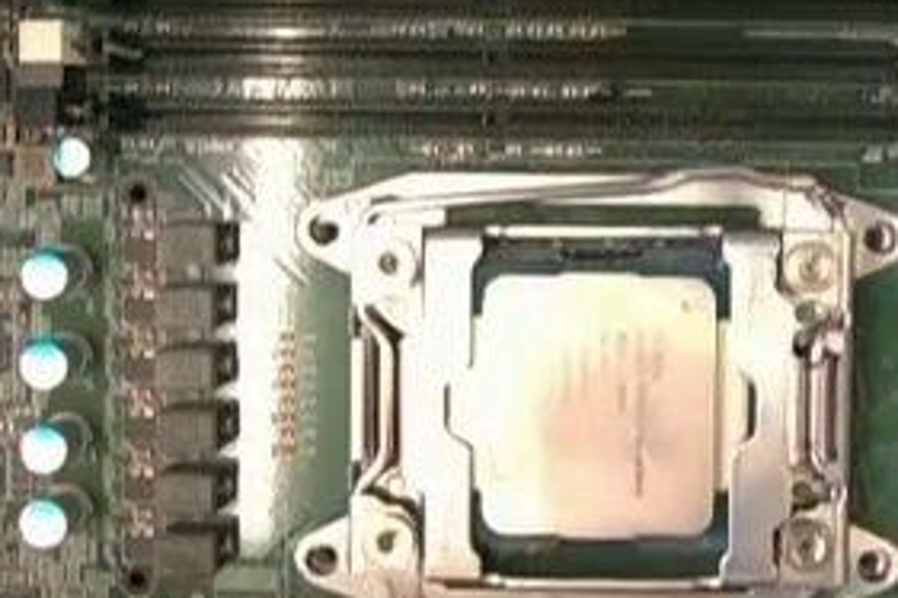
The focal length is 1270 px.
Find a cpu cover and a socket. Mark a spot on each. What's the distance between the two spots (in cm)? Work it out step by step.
Cpu cover: pixel (803, 407), depth ≈ 21.0 cm
Socket: pixel (602, 407), depth ≈ 20.7 cm
Difference across the image ≈ 3.3 cm
Depth difference = 21.0 - 20.7 = 0.3 cm
Total distance = sqrt(difference across the image^2 + depth difference^2) = sqrt(3.3^2 + 0.3^2) = 3.3 cm
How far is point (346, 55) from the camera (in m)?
0.213
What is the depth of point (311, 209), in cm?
21.4
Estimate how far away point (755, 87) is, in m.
0.213
